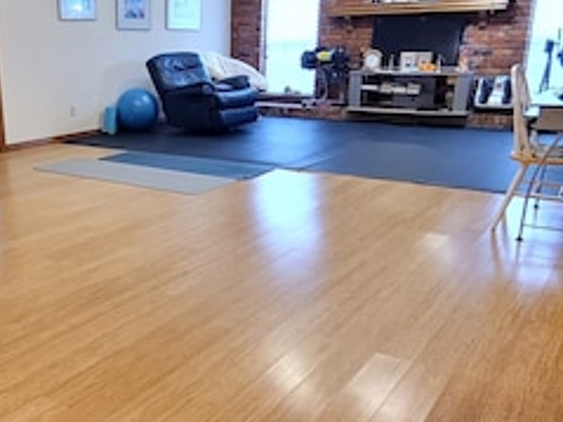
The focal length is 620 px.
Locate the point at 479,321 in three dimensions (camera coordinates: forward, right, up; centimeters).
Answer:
(267, 74, -44)

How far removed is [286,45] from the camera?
917 centimetres

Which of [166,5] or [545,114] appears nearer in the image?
[545,114]

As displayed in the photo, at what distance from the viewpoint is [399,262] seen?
3273 millimetres

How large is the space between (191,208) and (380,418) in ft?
8.00

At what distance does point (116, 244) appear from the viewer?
11.0ft

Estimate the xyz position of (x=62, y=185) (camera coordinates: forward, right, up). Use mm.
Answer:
(4696, -1776, 208)

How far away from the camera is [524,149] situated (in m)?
3.73

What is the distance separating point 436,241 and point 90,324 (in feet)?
6.65

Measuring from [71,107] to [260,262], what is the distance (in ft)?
14.9

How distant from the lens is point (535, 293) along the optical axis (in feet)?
9.86

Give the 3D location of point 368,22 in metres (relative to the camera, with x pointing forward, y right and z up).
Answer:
(8.56, 1.03, 2.47)

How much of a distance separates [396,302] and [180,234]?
1351 mm

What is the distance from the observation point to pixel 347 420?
1.94 meters

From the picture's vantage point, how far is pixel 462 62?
8116mm

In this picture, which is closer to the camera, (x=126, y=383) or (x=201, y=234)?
(x=126, y=383)

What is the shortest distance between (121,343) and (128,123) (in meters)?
5.39

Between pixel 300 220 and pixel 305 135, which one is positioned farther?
pixel 305 135

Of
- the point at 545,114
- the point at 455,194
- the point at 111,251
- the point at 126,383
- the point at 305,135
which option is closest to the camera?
the point at 126,383

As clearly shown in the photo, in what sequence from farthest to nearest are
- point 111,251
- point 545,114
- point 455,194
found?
point 455,194 > point 545,114 > point 111,251

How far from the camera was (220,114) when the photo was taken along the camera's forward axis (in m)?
7.03

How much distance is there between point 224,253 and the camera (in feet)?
10.8

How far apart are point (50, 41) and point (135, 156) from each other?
1805 mm
